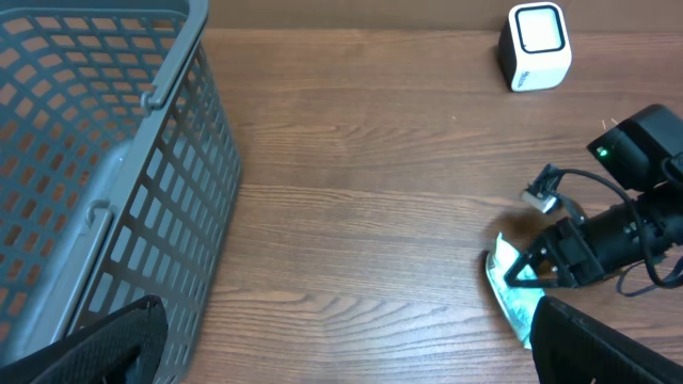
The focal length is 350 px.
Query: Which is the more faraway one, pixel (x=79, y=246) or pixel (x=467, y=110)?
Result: pixel (x=467, y=110)
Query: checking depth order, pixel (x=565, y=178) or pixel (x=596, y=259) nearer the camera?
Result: pixel (x=596, y=259)
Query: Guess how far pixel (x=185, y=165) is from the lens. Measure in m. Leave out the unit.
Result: 0.352
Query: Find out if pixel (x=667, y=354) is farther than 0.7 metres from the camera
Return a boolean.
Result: false
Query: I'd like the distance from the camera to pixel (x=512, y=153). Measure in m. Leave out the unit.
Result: 0.546
